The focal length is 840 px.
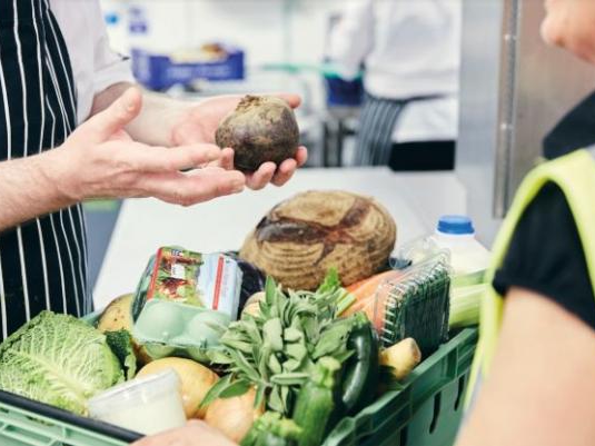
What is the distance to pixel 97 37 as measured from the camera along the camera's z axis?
1564mm

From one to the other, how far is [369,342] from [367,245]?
0.33 metres

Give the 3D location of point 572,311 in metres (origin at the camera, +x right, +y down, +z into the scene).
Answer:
(0.19, 0.06, 0.58)

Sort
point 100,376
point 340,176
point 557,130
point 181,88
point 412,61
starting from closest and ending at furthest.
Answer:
point 557,130
point 100,376
point 340,176
point 412,61
point 181,88

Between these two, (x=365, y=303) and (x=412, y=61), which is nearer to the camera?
(x=365, y=303)

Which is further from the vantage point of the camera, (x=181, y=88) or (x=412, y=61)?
(x=181, y=88)

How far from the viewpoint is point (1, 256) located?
120cm

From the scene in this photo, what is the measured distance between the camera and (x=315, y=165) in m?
5.02

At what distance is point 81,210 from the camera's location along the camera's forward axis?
149 centimetres

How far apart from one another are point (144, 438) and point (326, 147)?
4172 millimetres

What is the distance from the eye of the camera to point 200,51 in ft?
15.4

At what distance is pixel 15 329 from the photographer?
1.22 metres

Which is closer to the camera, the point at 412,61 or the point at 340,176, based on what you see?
the point at 340,176

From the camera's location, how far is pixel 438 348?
3.30ft

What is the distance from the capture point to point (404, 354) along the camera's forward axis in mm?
888

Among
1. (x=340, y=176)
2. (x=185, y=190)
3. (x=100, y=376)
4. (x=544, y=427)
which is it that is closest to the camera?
(x=544, y=427)

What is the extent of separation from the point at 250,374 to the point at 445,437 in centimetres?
31

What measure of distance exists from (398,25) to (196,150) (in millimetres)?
2399

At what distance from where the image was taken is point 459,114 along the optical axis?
82.1 inches

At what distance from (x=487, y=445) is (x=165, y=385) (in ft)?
1.13

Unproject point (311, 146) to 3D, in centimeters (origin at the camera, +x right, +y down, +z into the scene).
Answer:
(8, -44, 488)

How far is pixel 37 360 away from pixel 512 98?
3.81 ft

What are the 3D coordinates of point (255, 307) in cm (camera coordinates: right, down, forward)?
(-5, 10, 100)
